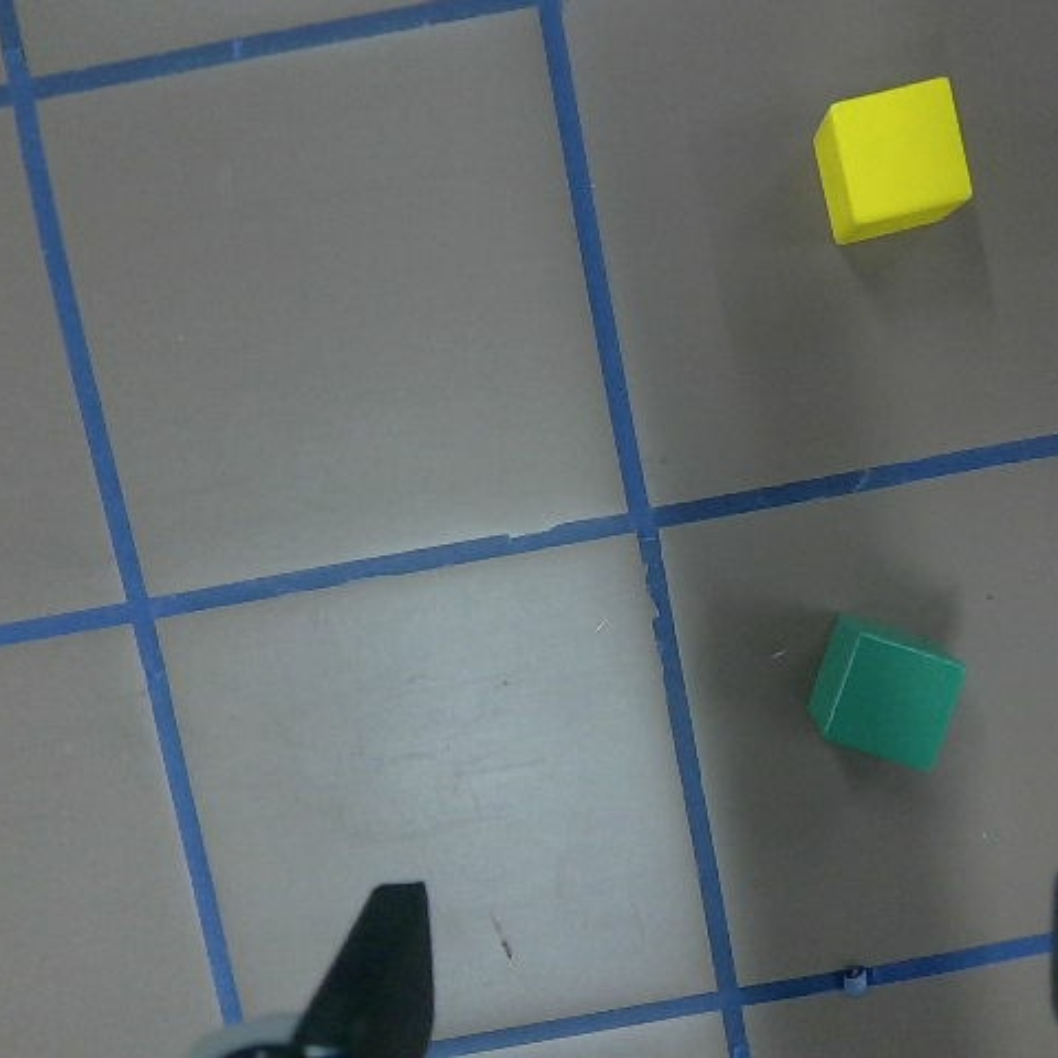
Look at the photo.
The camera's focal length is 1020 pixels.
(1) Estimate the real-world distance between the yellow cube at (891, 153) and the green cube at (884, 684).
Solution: Somewhere around 21.9cm.
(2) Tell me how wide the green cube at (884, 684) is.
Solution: Just about 6.0cm.
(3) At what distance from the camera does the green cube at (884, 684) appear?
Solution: Roughly 43.2cm.
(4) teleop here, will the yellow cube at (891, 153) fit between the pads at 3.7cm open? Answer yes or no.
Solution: no
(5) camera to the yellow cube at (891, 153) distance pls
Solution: Roughly 41.3cm.
